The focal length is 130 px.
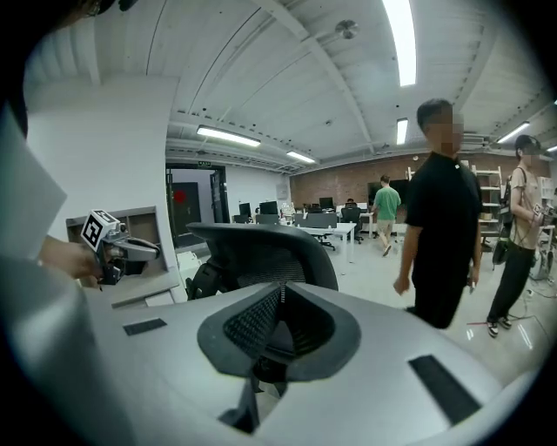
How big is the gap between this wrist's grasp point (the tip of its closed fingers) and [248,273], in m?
0.117

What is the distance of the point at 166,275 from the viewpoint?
90.3 cm

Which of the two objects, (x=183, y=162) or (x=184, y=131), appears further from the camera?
(x=183, y=162)

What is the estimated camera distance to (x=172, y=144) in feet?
7.762

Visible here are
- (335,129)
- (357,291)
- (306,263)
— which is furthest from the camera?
(335,129)

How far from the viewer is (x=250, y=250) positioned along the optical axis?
0.192 meters

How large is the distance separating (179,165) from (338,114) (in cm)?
453.7

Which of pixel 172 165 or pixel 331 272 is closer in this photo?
pixel 331 272

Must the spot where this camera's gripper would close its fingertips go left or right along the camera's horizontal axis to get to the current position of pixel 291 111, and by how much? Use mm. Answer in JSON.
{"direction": "right", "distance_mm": 210}

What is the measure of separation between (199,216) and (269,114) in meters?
4.069

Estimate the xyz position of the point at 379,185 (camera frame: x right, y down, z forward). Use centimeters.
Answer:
(316.5, -109.9, 357.0)

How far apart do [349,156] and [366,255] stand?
3.548 metres

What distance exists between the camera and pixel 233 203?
450.0 cm

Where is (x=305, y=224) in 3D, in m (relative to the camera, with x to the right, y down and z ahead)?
(0.437, 0.076, 2.386)

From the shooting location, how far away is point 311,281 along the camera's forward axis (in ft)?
0.607

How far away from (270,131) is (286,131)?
0.401 meters

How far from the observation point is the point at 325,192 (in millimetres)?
5084

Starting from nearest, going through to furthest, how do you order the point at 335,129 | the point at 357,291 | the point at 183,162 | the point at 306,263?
the point at 306,263, the point at 357,291, the point at 335,129, the point at 183,162

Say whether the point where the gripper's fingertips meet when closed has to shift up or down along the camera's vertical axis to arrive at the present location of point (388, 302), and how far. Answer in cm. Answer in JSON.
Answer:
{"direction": "down", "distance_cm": 95.5}

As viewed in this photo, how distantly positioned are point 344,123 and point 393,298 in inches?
132.81

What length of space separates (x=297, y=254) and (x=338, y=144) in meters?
4.393

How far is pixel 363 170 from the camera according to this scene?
4.000m

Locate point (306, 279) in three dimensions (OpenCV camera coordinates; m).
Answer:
(0.039, 0.090, 0.188)

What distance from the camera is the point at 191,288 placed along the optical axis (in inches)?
7.32

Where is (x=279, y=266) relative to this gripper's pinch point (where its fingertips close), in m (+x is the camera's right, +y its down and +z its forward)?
(0.005, 0.016, 0.085)

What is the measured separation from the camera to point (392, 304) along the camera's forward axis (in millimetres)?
1124

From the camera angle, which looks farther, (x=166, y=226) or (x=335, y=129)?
(x=335, y=129)
